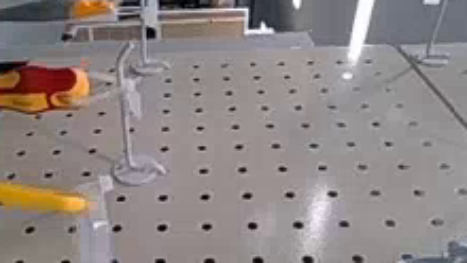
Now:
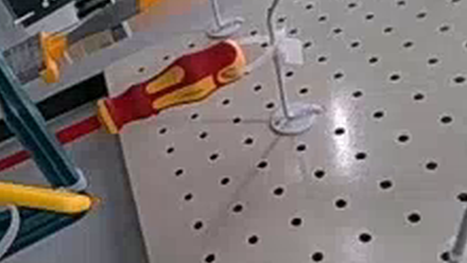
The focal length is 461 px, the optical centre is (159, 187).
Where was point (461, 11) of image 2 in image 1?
[337, 136]
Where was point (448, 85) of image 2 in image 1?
[278, 196]
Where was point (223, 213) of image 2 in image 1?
[15, 229]
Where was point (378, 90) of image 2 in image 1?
[222, 175]
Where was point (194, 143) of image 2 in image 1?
[44, 156]
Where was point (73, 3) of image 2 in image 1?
[118, 1]
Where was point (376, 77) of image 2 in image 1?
[229, 163]
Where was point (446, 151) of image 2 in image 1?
[229, 255]
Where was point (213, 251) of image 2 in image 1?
out of view
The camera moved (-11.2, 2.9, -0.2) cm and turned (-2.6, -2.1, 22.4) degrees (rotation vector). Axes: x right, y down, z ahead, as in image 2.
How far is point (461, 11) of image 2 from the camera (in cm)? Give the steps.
Same point in image 1: (337, 136)
Lens distortion: too large to triangulate
Estimated depth ≈ 35.7 cm
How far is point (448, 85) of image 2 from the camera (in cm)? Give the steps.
Same point in image 1: (278, 196)
Lens distortion: small
Without the rotation = (278, 196) rotated by (2.6, 2.1, -22.4) degrees = (286, 126)
Disparity in x = 286 − 448 = -162 px
Pixels from centre = 286 − 159 = 127 px
Depth = (focal length × move right − pixels from centre × move ahead) / disparity = (461 × (-11.2) − 127 × (-0.2)) / (-162) = (-5163.2 − (-25.4)) / (-162) = -5137.8 / (-162) = 31.7 cm
